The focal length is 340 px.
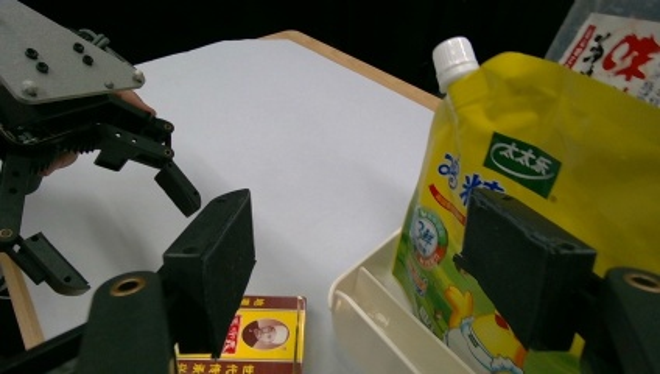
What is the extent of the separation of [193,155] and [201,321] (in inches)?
14.78

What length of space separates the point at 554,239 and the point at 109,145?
0.250 meters

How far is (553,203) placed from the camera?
0.144 meters

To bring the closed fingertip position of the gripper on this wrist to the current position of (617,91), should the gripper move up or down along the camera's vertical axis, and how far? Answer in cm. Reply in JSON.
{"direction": "up", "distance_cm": 3.7}

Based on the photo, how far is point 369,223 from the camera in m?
0.347

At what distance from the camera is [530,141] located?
5.75 inches

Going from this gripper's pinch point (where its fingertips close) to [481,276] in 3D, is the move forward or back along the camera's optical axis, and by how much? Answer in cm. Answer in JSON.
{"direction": "back", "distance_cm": 2.3}

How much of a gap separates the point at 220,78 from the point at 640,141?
547 millimetres

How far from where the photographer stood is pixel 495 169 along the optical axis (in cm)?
16.3

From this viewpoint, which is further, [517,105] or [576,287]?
[517,105]

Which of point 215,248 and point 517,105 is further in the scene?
point 517,105

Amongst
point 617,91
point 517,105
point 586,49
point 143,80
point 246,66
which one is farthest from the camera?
point 246,66

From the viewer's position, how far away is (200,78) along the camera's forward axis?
546mm

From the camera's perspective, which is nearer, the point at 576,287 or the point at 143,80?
the point at 576,287

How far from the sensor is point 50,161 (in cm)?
19.9

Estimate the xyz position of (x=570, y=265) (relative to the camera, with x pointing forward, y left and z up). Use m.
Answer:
(0.066, -0.047, -0.015)

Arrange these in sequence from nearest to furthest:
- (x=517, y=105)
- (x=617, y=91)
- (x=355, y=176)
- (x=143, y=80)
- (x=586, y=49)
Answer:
(x=617, y=91) → (x=517, y=105) → (x=143, y=80) → (x=586, y=49) → (x=355, y=176)

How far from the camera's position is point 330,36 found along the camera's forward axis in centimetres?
161.1

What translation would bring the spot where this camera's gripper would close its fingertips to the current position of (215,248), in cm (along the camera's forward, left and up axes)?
(-4.2, 3.2, -0.6)

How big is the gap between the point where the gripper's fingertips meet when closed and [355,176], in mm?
286

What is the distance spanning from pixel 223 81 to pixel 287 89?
10.4 centimetres

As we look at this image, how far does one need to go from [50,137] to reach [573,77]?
0.848 ft

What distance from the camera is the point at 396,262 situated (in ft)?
0.945

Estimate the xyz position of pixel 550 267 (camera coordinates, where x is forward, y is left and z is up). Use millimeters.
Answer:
(67, -44, -16)

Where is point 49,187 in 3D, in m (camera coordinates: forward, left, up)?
(0.361, 0.301, -0.001)

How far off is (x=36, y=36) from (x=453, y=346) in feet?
0.913

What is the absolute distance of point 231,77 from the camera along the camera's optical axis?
554 millimetres
